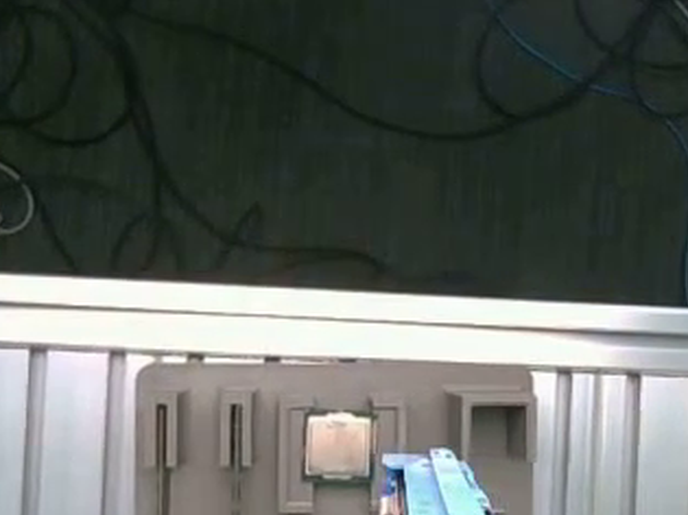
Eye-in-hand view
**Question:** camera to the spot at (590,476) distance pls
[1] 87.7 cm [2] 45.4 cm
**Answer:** [2]

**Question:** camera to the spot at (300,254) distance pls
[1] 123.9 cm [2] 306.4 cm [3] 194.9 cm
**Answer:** [1]

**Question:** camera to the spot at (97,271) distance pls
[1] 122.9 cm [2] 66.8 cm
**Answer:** [1]

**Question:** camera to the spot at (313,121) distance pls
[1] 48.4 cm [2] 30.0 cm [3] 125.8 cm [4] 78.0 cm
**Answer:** [3]

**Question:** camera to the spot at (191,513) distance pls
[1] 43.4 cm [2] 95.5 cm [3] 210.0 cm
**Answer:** [1]

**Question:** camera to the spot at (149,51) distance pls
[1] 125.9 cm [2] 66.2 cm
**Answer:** [1]

